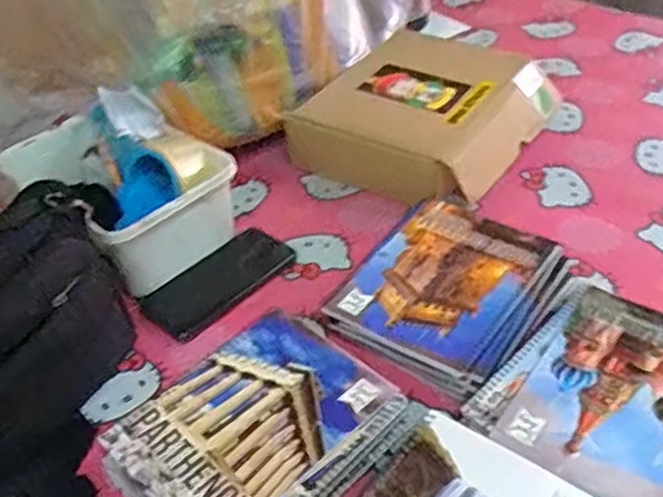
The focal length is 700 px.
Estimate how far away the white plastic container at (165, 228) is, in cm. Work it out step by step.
Endpoints: (112, 257), (237, 165)
Physical size ≈ 16.6 cm
Size in pixels = √((237 - 112)² + (257 - 165)²) = 155 px
Distance = focal length × physical size / size in pixels = 700 × 16.6 / 155 = 75.0 cm
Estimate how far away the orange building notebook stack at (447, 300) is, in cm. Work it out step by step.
Endpoints: (322, 310), (572, 277)
Physical size ≈ 24.5 cm
Size in pixels = √((572 - 322)² + (310 - 277)²) = 252 px
Distance = focal length × physical size / size in pixels = 700 × 24.5 / 252 = 68.1 cm
